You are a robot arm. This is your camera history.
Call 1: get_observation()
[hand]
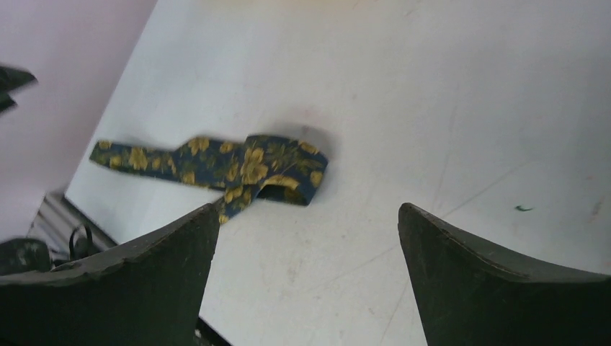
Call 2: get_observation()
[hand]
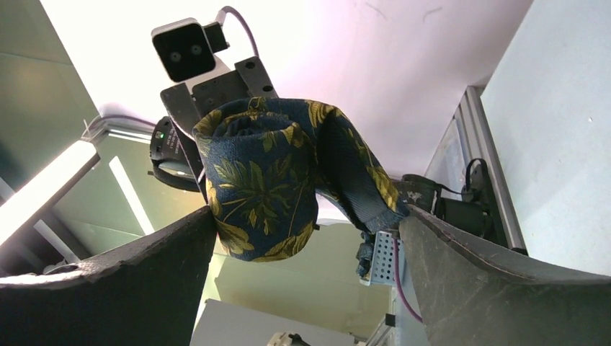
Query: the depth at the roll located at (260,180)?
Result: 12.5 centimetres
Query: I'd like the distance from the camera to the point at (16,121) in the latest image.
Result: 119.5 centimetres
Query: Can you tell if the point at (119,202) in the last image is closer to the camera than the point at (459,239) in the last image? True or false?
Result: False
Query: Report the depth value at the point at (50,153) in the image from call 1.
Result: 65.3 centimetres
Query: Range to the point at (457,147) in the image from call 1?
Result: 29.5 centimetres
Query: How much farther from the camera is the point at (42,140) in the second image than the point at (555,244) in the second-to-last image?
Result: 100.5 centimetres
